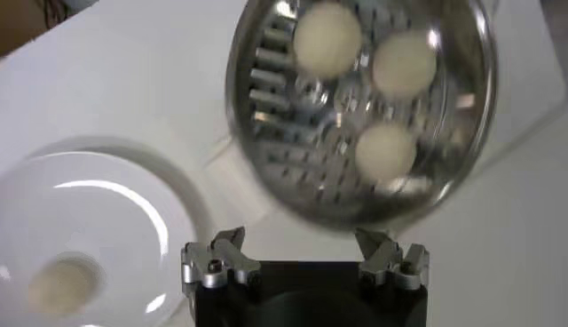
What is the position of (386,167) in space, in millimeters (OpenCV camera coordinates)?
(114, 3, 335)

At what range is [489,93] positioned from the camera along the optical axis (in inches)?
12.51

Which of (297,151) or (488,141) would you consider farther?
(488,141)

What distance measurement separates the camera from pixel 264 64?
12.71 inches

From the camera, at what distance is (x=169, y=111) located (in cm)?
44.7

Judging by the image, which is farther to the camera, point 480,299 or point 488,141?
point 480,299

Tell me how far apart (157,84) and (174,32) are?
0.082 m

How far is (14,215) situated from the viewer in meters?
0.417

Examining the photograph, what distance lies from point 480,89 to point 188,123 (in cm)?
39.6

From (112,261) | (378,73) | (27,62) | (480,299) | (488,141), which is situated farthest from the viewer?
(480,299)

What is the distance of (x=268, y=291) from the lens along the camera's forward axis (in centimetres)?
14.2

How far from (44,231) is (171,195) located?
19.3cm

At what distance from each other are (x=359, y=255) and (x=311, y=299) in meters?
0.463

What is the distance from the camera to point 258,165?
334 millimetres

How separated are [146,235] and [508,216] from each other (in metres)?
0.727

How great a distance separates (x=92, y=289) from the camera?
460 mm

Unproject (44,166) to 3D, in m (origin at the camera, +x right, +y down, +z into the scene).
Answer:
(-0.341, 0.003, 0.405)

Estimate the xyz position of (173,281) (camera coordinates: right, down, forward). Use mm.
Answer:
(-188, 192, 478)

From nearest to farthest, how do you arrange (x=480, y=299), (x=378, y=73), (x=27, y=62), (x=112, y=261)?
(x=378, y=73) < (x=27, y=62) < (x=112, y=261) < (x=480, y=299)

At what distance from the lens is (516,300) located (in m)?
0.670

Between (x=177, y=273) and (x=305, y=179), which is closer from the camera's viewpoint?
(x=305, y=179)

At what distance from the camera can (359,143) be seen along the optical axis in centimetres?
35.4

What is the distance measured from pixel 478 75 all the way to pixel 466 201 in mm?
355
